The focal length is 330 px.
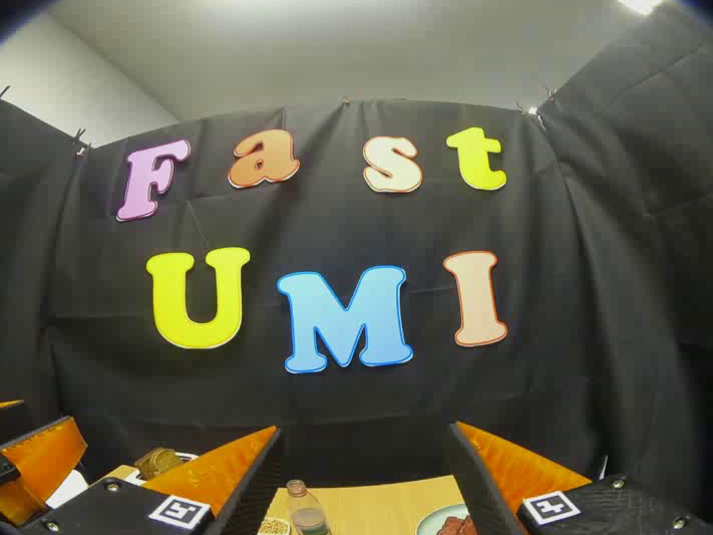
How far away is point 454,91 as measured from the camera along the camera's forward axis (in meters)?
2.20

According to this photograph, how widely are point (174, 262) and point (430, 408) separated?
847 mm

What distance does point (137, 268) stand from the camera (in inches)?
31.95

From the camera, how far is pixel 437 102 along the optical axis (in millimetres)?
1092

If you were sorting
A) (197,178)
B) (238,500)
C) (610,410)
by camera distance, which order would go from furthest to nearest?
(197,178)
(610,410)
(238,500)

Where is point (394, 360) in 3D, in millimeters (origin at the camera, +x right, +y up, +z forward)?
(98, -272, 795)

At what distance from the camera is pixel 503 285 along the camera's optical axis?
2.854 ft

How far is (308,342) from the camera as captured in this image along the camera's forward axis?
31.32 inches

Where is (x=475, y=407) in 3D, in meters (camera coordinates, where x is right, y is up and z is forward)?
(0.328, -0.428, 0.762)

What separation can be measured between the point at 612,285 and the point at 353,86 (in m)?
2.37

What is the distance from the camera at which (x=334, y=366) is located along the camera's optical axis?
0.78m

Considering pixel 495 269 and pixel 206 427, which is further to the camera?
pixel 495 269

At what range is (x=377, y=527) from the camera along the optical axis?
431 millimetres

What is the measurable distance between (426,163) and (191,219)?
0.76 metres

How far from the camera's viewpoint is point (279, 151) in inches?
37.36

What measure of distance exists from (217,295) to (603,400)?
46.59 inches

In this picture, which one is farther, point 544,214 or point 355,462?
point 544,214

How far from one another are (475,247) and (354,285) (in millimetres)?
381

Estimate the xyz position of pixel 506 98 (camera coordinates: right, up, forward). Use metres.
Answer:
(1.263, 1.682, 2.189)

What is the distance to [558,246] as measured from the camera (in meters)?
0.89

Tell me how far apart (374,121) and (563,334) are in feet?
3.32

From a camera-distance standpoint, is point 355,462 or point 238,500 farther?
point 355,462

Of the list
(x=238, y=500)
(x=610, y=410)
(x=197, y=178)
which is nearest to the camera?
(x=238, y=500)
